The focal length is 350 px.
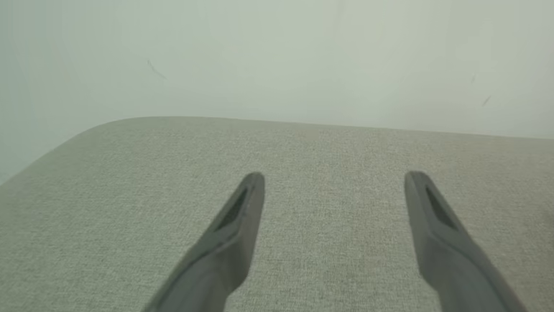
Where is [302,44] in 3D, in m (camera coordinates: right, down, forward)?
(0.044, -0.188, 0.599)

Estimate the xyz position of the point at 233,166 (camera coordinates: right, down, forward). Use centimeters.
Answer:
(-4.2, 1.0, 36.3)

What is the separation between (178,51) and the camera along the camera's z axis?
2.107ft

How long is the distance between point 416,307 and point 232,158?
0.239 meters

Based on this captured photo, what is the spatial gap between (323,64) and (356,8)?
0.103 metres

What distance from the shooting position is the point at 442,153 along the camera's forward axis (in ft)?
1.237

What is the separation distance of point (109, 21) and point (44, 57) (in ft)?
0.496

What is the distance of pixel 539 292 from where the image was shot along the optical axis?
0.206 meters

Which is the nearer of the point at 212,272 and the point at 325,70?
the point at 212,272

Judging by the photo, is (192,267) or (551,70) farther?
(551,70)

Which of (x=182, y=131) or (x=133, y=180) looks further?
(x=182, y=131)

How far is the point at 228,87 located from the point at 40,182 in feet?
1.154

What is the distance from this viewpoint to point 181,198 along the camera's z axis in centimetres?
32.0

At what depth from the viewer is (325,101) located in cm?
63.5

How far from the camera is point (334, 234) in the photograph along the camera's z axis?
265 millimetres

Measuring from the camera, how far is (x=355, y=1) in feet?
1.818

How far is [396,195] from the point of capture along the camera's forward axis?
0.997 feet

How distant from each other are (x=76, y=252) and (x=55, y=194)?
10.0cm

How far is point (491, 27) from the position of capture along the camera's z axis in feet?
1.738

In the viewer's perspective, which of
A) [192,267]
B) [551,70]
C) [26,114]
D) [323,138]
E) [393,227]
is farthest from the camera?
[26,114]

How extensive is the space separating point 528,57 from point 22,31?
879 millimetres

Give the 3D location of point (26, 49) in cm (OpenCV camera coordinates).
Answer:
(-44.5, -19.1, 68.7)

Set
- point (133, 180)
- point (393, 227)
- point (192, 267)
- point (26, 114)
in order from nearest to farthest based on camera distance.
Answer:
point (192, 267), point (393, 227), point (133, 180), point (26, 114)
